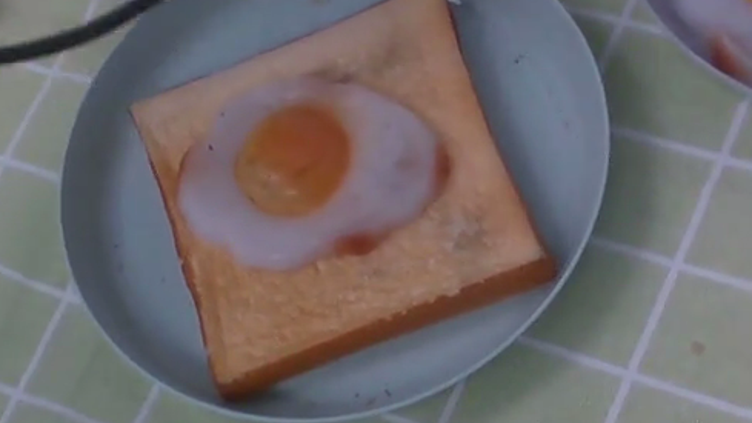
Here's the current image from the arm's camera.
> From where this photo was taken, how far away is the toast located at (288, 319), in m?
0.448 meters from the camera.
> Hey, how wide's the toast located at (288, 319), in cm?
That'd be about 10.9 centimeters.
